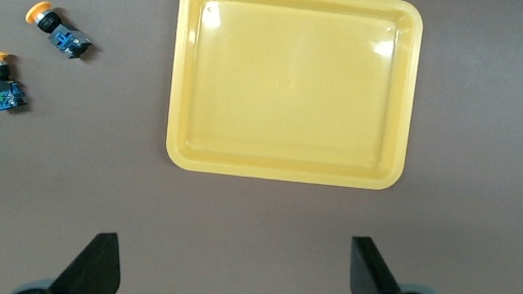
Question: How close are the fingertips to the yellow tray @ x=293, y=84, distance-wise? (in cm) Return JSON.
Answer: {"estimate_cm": 42.0}

